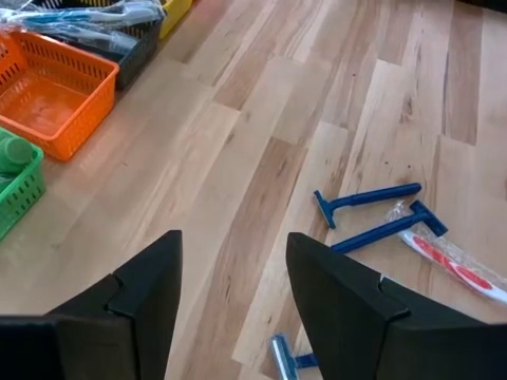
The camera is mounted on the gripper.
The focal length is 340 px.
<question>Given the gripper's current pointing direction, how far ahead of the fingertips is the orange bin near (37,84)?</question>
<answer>About 32.9 centimeters</answer>
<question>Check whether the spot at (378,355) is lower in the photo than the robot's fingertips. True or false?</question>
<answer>True</answer>
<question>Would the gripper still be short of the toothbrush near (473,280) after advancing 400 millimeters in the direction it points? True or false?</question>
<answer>False</answer>
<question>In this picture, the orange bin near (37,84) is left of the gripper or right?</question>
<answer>Left</answer>
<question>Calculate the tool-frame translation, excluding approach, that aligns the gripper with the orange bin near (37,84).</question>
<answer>Left: 21.1 centimeters, up: 3.8 centimeters</answer>
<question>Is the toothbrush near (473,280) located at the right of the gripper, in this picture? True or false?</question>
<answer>True</answer>
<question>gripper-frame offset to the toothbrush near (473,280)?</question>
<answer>Right: 23.2 centimeters, down: 12.3 centimeters, forward: 16.5 centimeters</answer>
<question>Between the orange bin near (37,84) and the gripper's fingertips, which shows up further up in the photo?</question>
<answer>The orange bin near (37,84)</answer>
